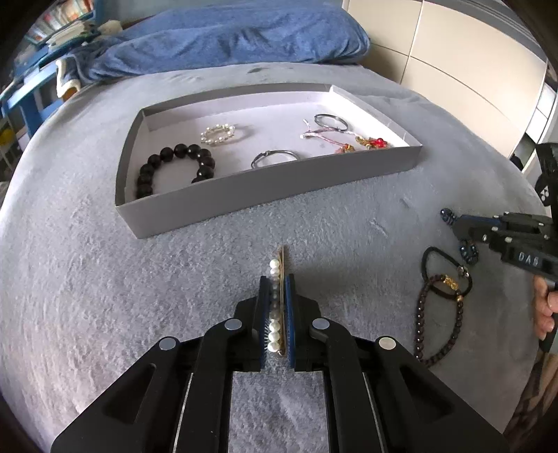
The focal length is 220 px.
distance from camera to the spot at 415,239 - 154 mm
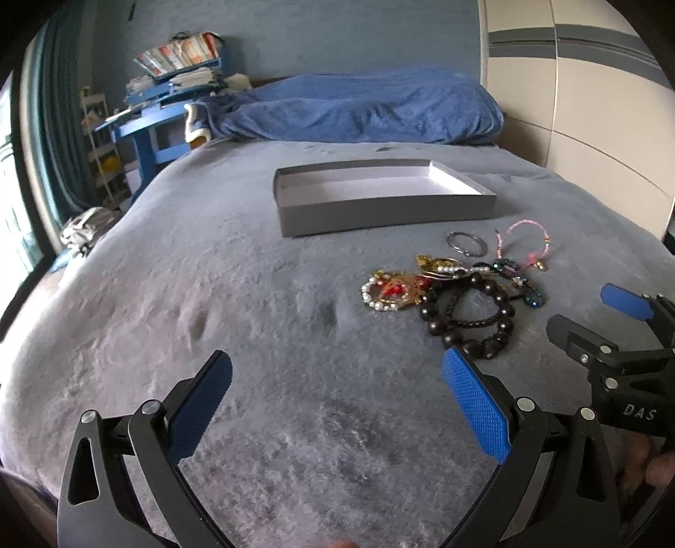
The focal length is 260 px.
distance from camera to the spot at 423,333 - 174 mm
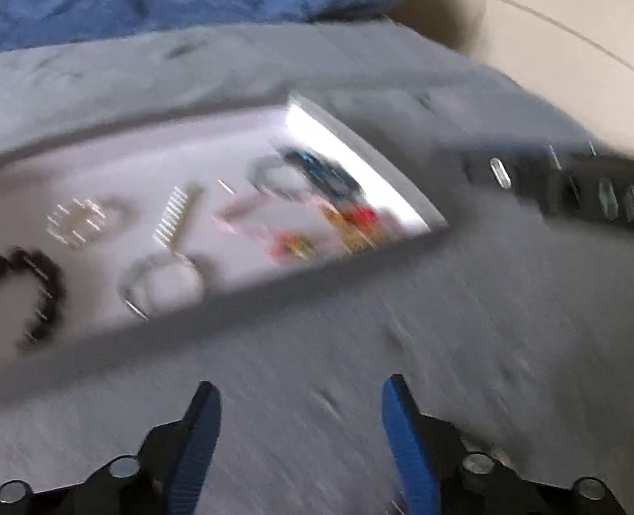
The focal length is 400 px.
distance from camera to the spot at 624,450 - 169 mm
